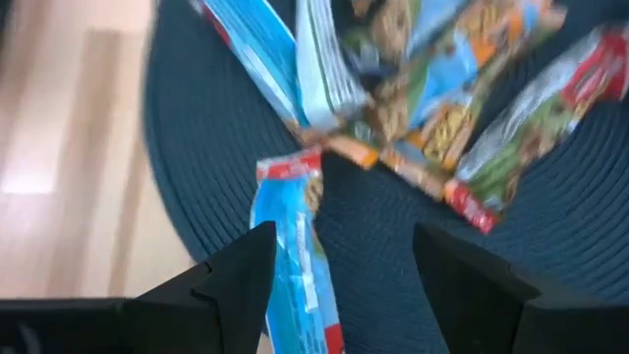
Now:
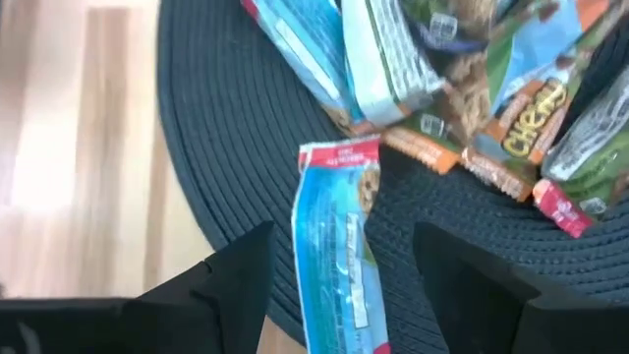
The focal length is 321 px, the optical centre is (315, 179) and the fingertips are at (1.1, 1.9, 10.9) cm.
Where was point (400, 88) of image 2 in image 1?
[336, 102]
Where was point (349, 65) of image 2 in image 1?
[299, 83]
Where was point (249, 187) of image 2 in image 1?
[218, 191]
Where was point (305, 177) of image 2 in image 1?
[261, 187]
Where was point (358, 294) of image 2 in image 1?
[308, 280]
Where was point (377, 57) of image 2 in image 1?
[320, 77]
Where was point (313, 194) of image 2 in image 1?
[268, 201]
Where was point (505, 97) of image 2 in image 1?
[423, 115]
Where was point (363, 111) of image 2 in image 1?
[309, 120]
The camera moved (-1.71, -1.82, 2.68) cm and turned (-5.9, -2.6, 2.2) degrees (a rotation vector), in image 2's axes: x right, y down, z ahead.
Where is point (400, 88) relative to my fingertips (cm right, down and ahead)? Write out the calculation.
In image 1: (336, 102)
Lens distortion: small
With the camera's turn undone = (336, 102) rotated by (5.9, 2.6, -2.2) degrees = (348, 65)
Parallax in x = 348 - 400 = -52 px
Pixels from centre = 348 - 315 = 33 px
Depth = (focal length × move right - pixels from centre × move ahead) / parallax = (321 × (-1.71) - 33 × 2.68) / (-52) = (-548.91 - 88.44) / (-52) = -637.35 / (-52) = 12.3 cm
Right of the camera = (x - centre x) × depth / focal length = (400 - 315) × 12.3 / 321 = 3.3 cm
Down from the camera = (y - centre y) × depth / focal length = (88 - 179) × 12.3 / 321 = -3.5 cm
From the fingertips = (right, down, depth) - fingertips = (3.3, -3.5, 12.3) - (1.1, 1.9, 10.9) = (2.2, -5.4, 1.4) cm
Between the fingers? no
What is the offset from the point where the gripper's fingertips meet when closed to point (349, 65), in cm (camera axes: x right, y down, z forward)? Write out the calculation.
In image 1: (299, 83)
Lens distortion: small
With the camera's turn undone = (299, 83) rotated by (5.9, 2.6, -2.2) degrees = (309, 46)
Parallax in x = 309 - 349 = -40 px
Pixels from centre = 309 - 315 = -6 px
Depth = (focal length × move right - pixels from centre × move ahead) / parallax = (321 × (-1.71) - (-6) × 2.68) / (-40) = (-548.91 - (-16.08)) / (-40) = -532.83 / (-40) = 13.3 cm
Right of the camera = (x - centre x) × depth / focal length = (349 - 315) × 13.3 / 321 = 1.4 cm
Down from the camera = (y - centre y) × depth / focal length = (65 - 179) × 13.3 / 321 = -4.7 cm
From the fingertips = (right, down, depth) - fingertips = (1.4, -4.7, 13.3) - (1.1, 1.9, 10.9) = (0.3, -6.6, 2.4) cm
Between the fingers? no
